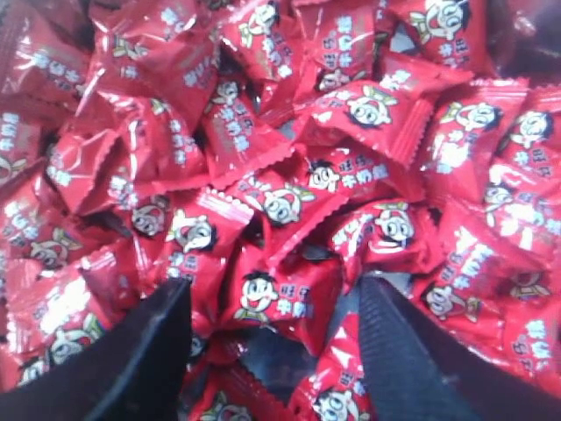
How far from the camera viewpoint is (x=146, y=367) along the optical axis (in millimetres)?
81

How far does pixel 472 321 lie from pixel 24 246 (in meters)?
0.135

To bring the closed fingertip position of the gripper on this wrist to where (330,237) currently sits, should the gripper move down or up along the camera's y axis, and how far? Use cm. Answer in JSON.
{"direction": "up", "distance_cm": 1.9}

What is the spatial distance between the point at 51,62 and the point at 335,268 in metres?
0.111

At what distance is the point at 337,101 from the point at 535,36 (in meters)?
0.064

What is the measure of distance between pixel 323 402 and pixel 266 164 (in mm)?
70

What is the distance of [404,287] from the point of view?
12.7 cm

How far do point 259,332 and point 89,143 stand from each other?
7.9cm

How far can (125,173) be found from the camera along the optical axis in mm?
134

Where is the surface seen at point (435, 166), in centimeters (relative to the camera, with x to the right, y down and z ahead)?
(4.6, -0.8, 12.9)

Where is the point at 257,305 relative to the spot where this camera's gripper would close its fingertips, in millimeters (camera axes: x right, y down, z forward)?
(-6, 1, 5)

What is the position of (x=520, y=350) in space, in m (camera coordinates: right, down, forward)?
(0.064, 0.042, 0.115)

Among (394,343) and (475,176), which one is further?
(475,176)

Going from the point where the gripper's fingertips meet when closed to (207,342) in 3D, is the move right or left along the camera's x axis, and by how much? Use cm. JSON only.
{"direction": "left", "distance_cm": 2.1}

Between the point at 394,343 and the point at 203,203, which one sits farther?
the point at 203,203

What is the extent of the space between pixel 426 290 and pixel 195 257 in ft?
0.219

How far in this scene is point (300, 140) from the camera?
0.135m

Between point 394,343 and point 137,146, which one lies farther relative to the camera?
point 137,146

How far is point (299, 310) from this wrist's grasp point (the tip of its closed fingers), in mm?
8

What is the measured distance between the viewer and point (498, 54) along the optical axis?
0.465 ft

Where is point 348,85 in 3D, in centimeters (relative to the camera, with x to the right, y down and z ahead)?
(2.1, -3.2, 12.9)

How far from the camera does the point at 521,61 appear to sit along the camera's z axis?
138 millimetres

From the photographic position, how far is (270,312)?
0.124 metres

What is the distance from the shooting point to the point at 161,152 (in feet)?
0.431

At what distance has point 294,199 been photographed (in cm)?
12.7
